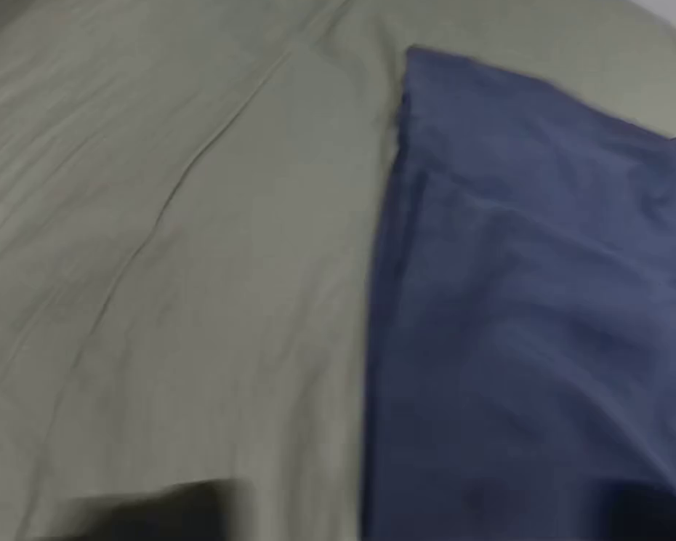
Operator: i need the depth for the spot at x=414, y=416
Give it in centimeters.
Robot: roughly 15.6 cm
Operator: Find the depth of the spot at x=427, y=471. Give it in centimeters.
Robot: roughly 14.4 cm
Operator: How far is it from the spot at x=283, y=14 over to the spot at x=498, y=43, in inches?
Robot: roughly 7.7 in
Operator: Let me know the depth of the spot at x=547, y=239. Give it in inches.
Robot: roughly 8.3 in
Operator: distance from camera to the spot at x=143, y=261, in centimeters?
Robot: roughly 18.1 cm
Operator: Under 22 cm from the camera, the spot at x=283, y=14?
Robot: no
